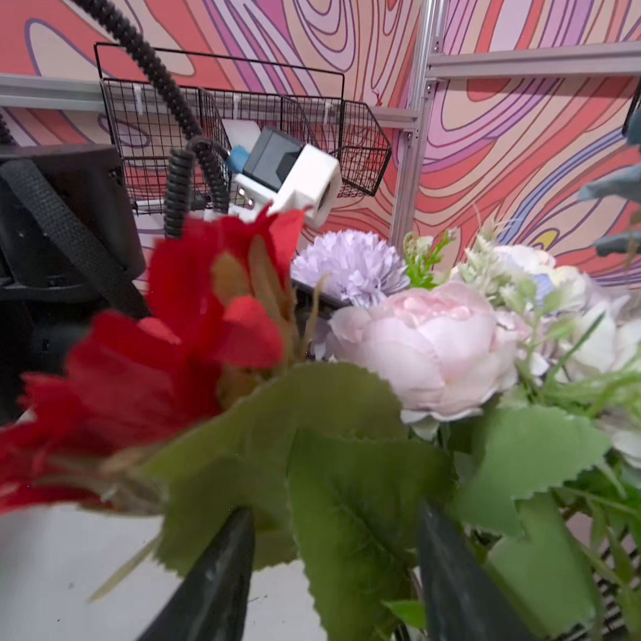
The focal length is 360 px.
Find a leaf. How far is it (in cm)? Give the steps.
Pixel: (536, 446)
Edges: (510, 535), (554, 408)
Span in pixels = √((554 - 510)² + (535 - 408)²) = 134 px
Physical span ≈ 3.4 cm
Depth = focal length × physical span / span in pixels = 360 × 3.4 / 134 = 9.1 cm
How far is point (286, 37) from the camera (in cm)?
54.9
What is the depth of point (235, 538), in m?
0.080
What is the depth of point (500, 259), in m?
0.142
